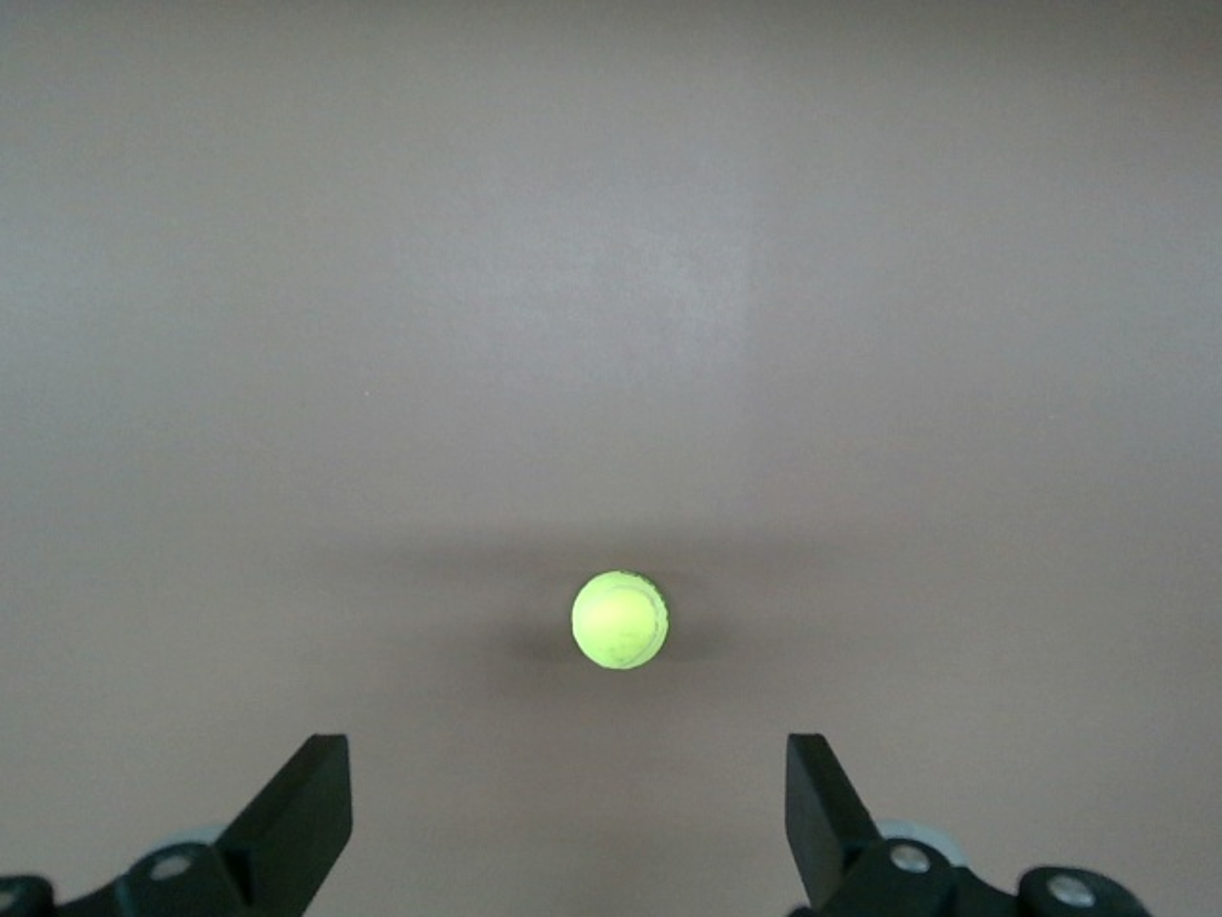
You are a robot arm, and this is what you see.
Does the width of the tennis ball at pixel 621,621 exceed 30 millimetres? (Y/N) Y
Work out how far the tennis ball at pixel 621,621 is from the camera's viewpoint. Around 49.2 centimetres
